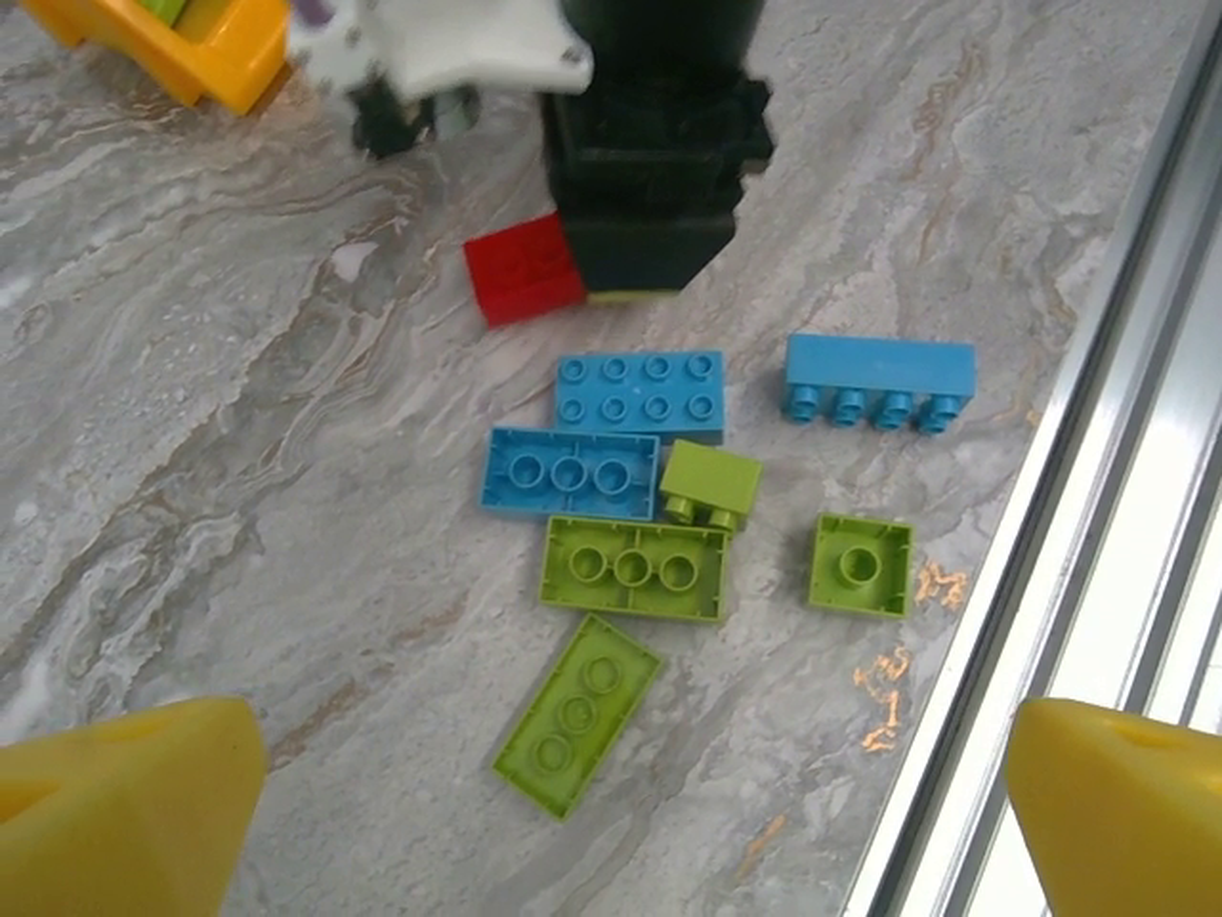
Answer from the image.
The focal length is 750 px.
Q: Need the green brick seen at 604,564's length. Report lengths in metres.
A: I'd say 0.063 metres.
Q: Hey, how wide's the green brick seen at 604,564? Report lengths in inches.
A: 1.2 inches or so.
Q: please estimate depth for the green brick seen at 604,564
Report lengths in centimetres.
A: Roughly 26.4 centimetres from the viewpoint.
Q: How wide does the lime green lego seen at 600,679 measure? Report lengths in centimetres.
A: Just about 3.1 centimetres.
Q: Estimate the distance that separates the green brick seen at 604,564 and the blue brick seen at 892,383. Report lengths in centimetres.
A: Close to 11.8 centimetres.
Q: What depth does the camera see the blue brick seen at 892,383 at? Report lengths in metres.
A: Roughly 0.258 metres.
